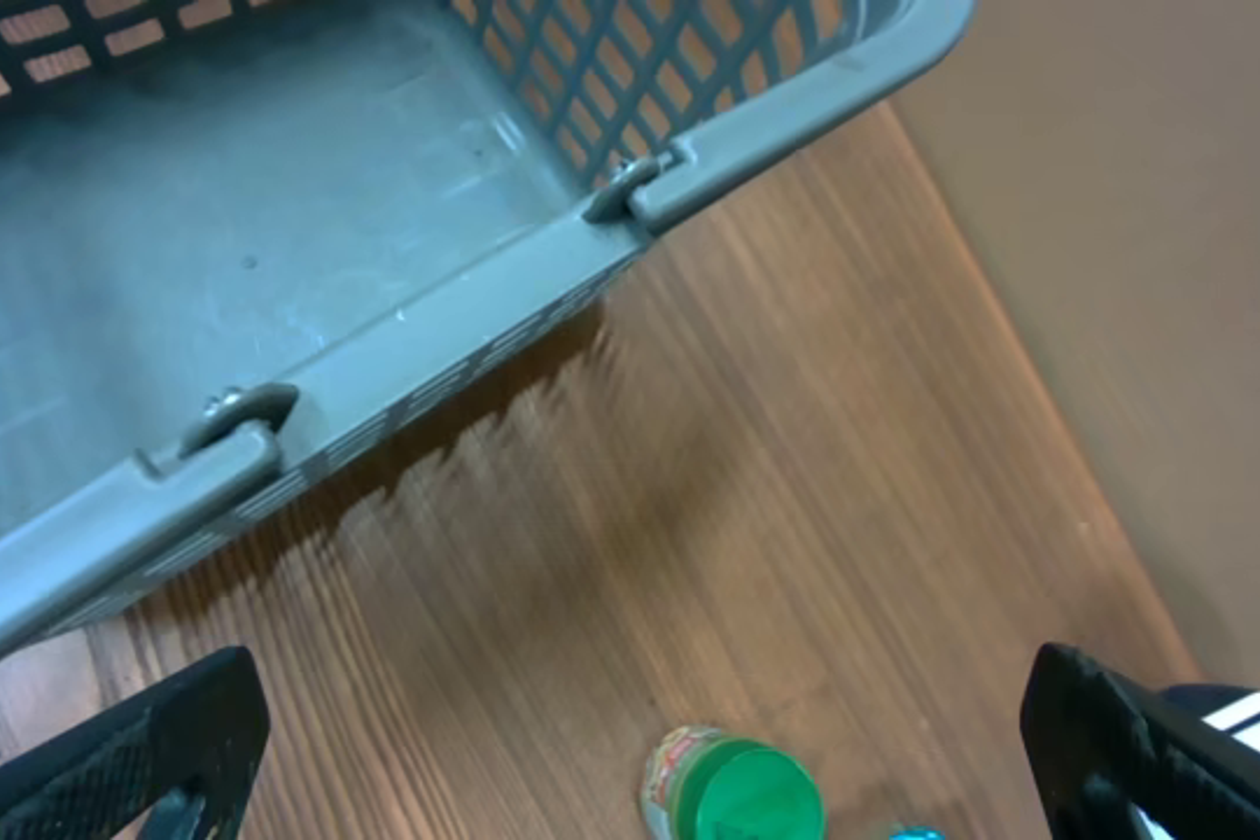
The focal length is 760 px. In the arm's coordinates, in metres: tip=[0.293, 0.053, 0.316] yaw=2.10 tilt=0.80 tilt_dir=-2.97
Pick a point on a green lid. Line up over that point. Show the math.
Green lid: pixel (764, 803)
Spot straight below the gripper: (430, 646)
Error right in the picture ≈ 0.149 m
Error up in the picture ≈ -0.068 m
Picture right, in the arm's axes = (cos(yaw), sin(yaw)) = (cos(2.10), sin(2.10)) = (-0.505, 0.863)
Picture up, in the arm's axes = (-sin(yaw), cos(yaw)) = (-0.863, -0.505)
Move = error right × picture right + error up × picture up = 0.149 × (-0.505, 0.863) + (-0.068) × (-0.863, -0.505) = (-0.017, 0.163) m
Goal = tip + move = (0.293, 0.053) + (-0.017, 0.163) = (0.276, 0.216) m
Length of the move = √((-0.017)² + 0.163²) = 0.164 m
Lined up to begin with (within 0.02 m)? 0.164 ≥ 0.02, so no
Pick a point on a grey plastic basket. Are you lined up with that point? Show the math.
Grey plastic basket: pixel (297, 208)
Spot straight below the gripper: (430, 646)
Error right in the picture ≈ -0.088 m
Error up in the picture ≈ 0.222 m
Picture right, in the arm's axes = (cos(yaw), sin(yaw)) = (cos(2.10), sin(2.10)) = (-0.505, 0.863)
Picture up, in the arm's axes = (-sin(yaw), cos(yaw)) = (-0.863, -0.505)
Move = error right × picture right + error up × picture up = -0.088 × (-0.505, 0.863) + 0.222 × (-0.863, -0.505) = (-0.147, -0.188) m
Goal = tip + move = (0.293, 0.053) + (-0.147, -0.188) = (0.146, -0.135) m
Length of the move = √((-0.147)² + (-0.188)²) = 0.239 m
Lined up (within 0.02 m)? 0.239 ≥ 0.02, so no
